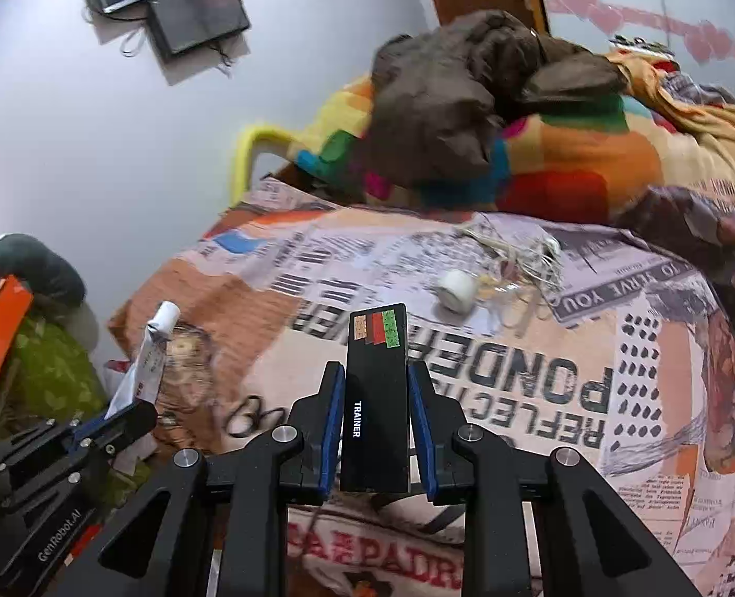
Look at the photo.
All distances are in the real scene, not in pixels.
(1) Report the point-to-point distance between pixel x=378, y=500 and pixel x=132, y=88.
Solution: 134 cm
(2) Need depth of pixel x=400, y=106 from the camera.
Solution: 37 cm
(3) camera to pixel x=442, y=444 distance pls
Solution: 8 cm
(4) Need to know the nearer one: pixel x=311, y=364 or pixel x=521, y=319.
Solution: Pixel x=521, y=319
(5) Tell me the distance from the viewpoint to pixel x=378, y=500.
Solution: 21 cm
(6) Tell me the distance from the viewpoint to pixel x=283, y=380.
Solution: 31 cm
(7) Pixel x=311, y=364 from pixel x=400, y=106, distance?
Solution: 34 cm
(8) In this picture, how far from the camera is pixel x=132, y=88?
Solution: 73 cm
